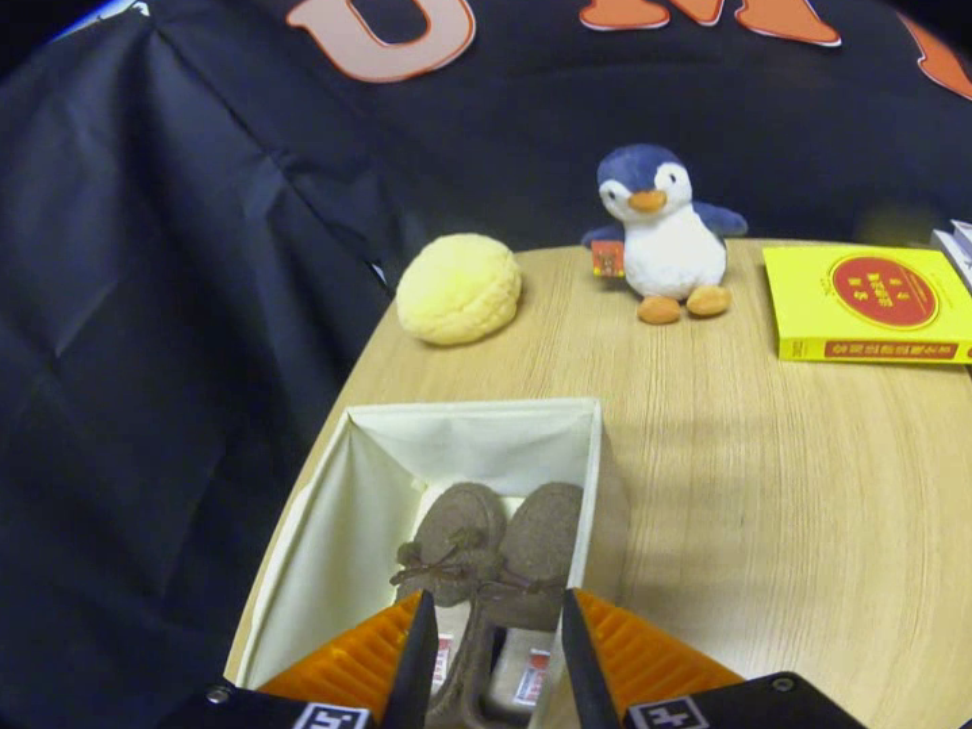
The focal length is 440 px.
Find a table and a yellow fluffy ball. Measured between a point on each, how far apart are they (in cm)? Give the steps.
Table: pixel (836, 524), depth ~ 29.3 cm
Yellow fluffy ball: pixel (458, 291), depth ~ 52.8 cm
Difference across the image ~ 44.6 cm
Depth difference = 52.8 - 29.3 = 23.5 cm
Total distance = sqrt(difference across the image**2 + depth difference**2) = sqrt(44.6**2 + 23.5**2) = 50.4 cm
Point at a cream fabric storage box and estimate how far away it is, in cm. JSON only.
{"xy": [323, 524], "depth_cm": 31.2}
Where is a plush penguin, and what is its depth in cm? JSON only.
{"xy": [660, 237], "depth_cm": 43.1}
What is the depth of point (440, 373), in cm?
61.7
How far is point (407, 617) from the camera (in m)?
0.128
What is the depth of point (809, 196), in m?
0.456
